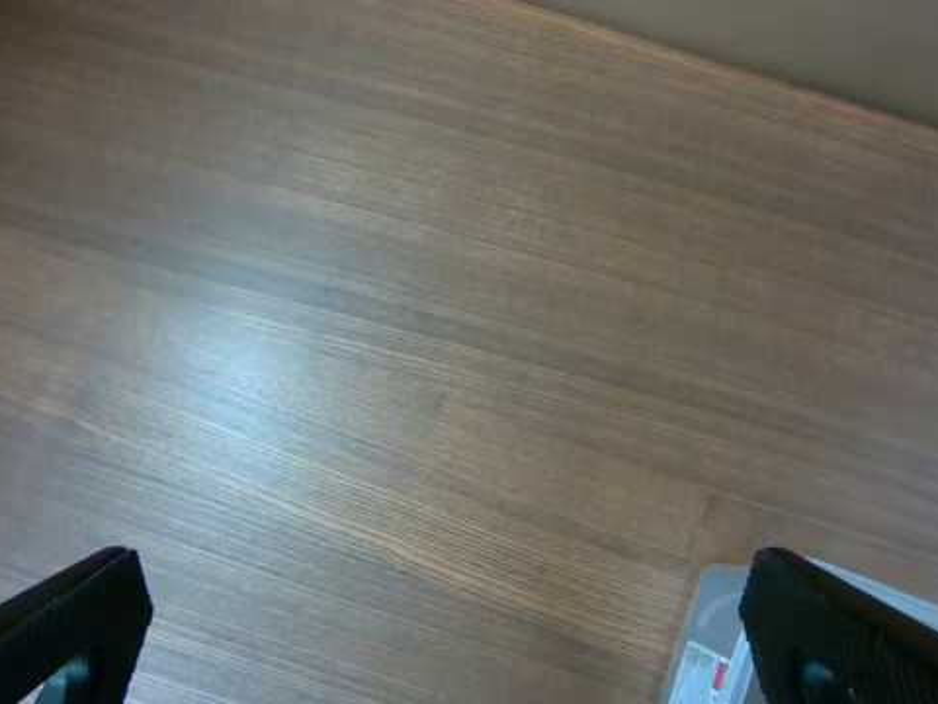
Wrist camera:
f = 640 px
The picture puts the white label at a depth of 34 centimetres.
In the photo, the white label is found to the right of the gripper.
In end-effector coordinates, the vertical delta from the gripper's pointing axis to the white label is 23 centimetres down.
